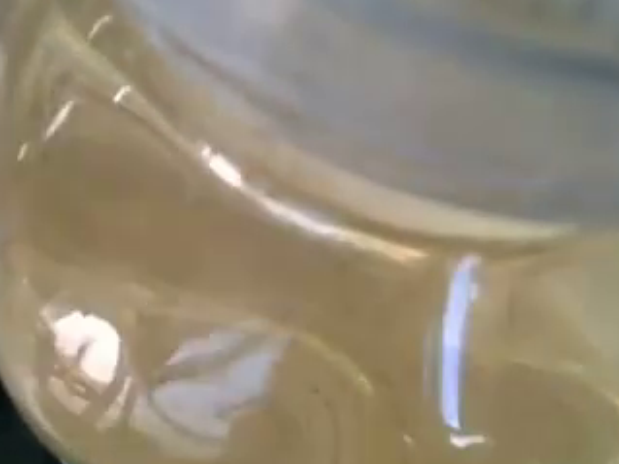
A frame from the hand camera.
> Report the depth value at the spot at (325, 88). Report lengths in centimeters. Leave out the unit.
21.8
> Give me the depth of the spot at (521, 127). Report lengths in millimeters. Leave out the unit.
230
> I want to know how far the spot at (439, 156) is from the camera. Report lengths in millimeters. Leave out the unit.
216
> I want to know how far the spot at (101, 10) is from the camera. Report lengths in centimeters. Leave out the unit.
20.6
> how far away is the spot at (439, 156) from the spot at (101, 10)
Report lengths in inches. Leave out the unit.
4.8
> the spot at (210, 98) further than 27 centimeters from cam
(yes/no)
No.
